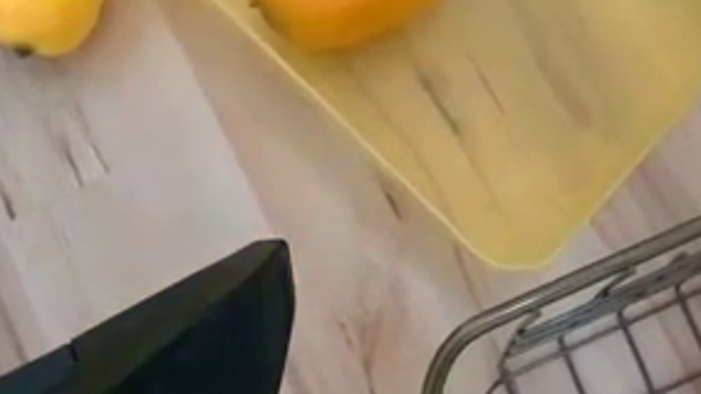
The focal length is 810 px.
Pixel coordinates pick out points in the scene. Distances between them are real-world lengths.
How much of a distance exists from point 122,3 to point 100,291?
4.47 inches

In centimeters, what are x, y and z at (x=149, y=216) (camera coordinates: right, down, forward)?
(-7.3, 0.7, 32.1)

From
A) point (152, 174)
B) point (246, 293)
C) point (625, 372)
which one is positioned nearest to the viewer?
point (246, 293)

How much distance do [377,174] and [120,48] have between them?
4.47 inches

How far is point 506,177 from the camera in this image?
1.030ft

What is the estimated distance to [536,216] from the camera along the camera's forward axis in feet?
1.017

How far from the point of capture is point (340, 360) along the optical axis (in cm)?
30.7

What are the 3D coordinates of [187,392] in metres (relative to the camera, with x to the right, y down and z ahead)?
(-0.015, 0.019, 0.082)

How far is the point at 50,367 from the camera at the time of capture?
0.248 ft

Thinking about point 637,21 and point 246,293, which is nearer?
point 246,293

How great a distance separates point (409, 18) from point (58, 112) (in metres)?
0.141

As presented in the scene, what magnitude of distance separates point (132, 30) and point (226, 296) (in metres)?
0.266

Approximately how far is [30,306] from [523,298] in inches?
8.03

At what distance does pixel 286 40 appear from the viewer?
32.8 cm

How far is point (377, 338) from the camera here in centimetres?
30.7

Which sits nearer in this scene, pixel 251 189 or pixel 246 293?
pixel 246 293

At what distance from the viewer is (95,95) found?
33.0 cm

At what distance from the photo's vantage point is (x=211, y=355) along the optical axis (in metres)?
0.086

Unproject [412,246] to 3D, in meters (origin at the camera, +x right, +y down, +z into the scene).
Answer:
(0.025, 0.019, 0.312)

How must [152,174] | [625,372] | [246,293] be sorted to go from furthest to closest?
[152,174] → [625,372] → [246,293]

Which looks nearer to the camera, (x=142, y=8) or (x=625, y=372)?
(x=625, y=372)

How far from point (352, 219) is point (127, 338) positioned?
23.6cm

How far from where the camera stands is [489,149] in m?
0.316
